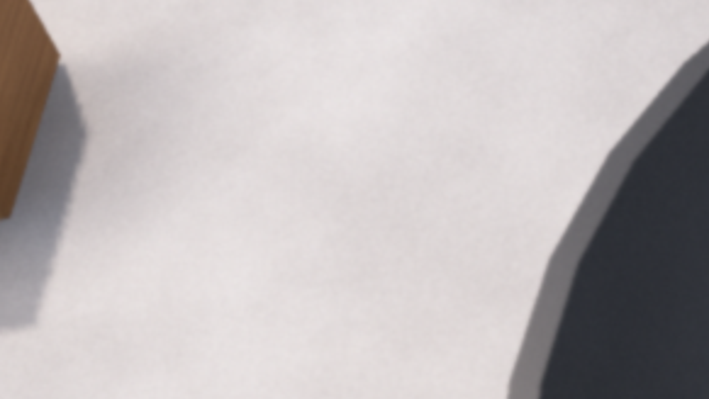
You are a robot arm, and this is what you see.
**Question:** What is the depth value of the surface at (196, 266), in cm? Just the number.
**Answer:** 21.1

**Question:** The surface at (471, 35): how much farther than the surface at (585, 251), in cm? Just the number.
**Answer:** 9.4

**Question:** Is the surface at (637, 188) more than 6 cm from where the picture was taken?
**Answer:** yes

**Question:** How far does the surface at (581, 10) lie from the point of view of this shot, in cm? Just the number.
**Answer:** 22.7

